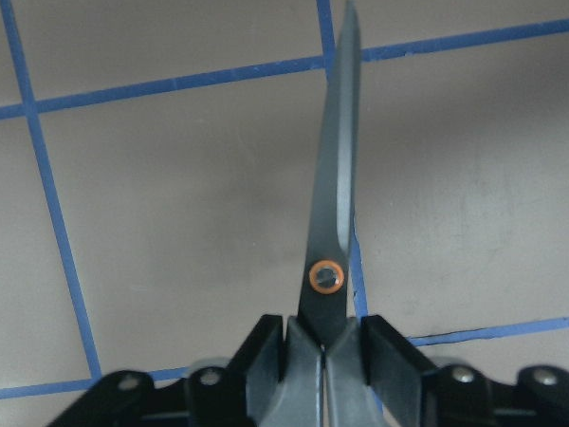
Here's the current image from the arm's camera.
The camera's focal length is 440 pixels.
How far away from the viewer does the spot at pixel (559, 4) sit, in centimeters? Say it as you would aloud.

Thirty-three centimetres.

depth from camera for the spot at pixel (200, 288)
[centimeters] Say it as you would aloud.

Thirty-seven centimetres.

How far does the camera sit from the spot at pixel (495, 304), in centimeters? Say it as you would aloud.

Thirty-seven centimetres.

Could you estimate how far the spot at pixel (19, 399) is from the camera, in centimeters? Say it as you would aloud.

Thirty-nine centimetres.

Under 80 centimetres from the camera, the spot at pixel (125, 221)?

Yes.

